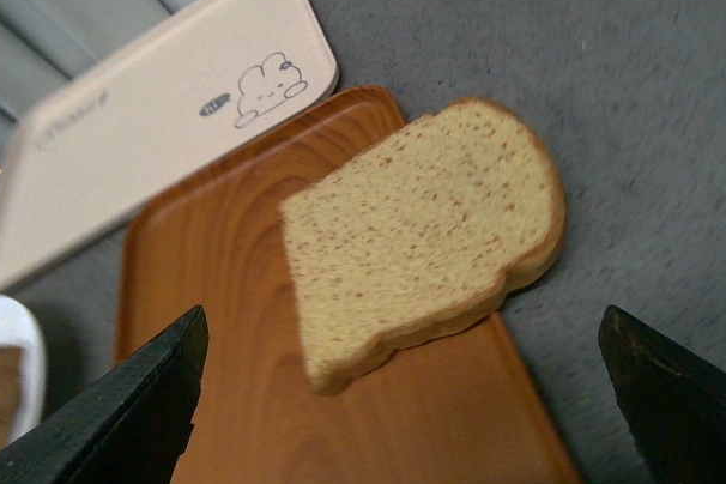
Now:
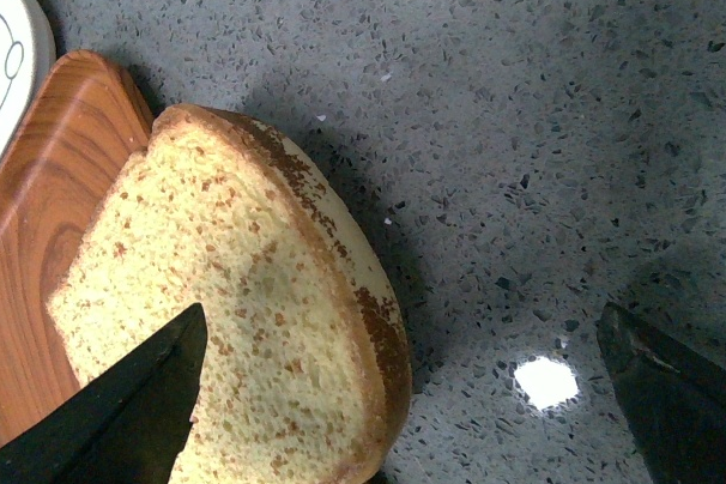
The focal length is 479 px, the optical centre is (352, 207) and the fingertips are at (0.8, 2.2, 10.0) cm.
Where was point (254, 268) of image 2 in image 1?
[496, 162]
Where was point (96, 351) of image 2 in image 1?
[323, 224]
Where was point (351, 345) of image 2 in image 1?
[551, 192]
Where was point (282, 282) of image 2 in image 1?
[514, 168]
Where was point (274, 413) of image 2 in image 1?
[485, 232]
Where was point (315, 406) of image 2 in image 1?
[517, 225]
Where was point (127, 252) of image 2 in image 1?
[394, 161]
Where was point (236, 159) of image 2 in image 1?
[502, 117]
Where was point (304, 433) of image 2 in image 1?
[504, 240]
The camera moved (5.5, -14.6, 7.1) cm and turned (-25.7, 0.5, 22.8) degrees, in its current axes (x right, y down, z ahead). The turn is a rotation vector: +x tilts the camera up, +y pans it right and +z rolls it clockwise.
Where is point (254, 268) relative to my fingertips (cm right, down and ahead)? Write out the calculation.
Same point in image 1: (496, 162)
Lens distortion: small
With the camera's turn undone = (496, 162) rotated by (25.7, -0.5, -22.8) degrees = (436, -142)
Shift in y = -142 - 268 = -410 px
Pixels from centre = -142 - 207 = -349 px
Depth = (focal length * move down - pixels from centre * move ahead) / shift = (479 * (-14.6) - (-349) * 7.1) / (-410) = (-6993.4 - (-2477.9)) / (-410) = -4515.5 / (-410) = 11.0 cm
Right of the camera = (x - centre x) * depth / focal length = (254 - 352) * 11.0 / 479 = -2.3 cm
Down from the camera = (y - centre y) * depth / focal length = (268 - 207) * 11.0 / 479 = 1.4 cm
From the fingertips = (right, down, depth) - fingertips = (-2.3, 1.4, 11.0) - (0.8, 2.2, 10.0) = (-3.1, -0.8, 1.0) cm
Is that point where the fingertips would close? maybe
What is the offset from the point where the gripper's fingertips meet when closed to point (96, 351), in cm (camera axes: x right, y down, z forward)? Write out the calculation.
Same point in image 1: (323, 224)
Lens distortion: small
With the camera's turn undone = (323, 224) rotated by (25.7, -0.5, -22.8) degrees = (281, 16)
Shift in y = 16 - 351 = -335 px
Pixels from centre = 16 - 207 = -191 px
Depth = (focal length * move down - pixels from centre * move ahead) / shift = (479 * (-14.6) - (-191) * 7.1) / (-335) = (-6993.4 - (-1356.1)) / (-335) = -5637.3 / (-335) = 16.8 cm
Right of the camera = (x - centre x) * depth / focal length = (96 - 352) * 16.8 / 479 = -9.0 cm
Down from the camera = (y - centre y) * depth / focal length = (351 - 207) * 16.8 / 479 = 5.1 cm
From the fingertips = (right, down, depth) - fingertips = (-9.0, 5.1, 16.8) - (0.8, 2.2, 10.0) = (-9.8, 2.9, 6.8) cm
Is that point where the fingertips would close? no
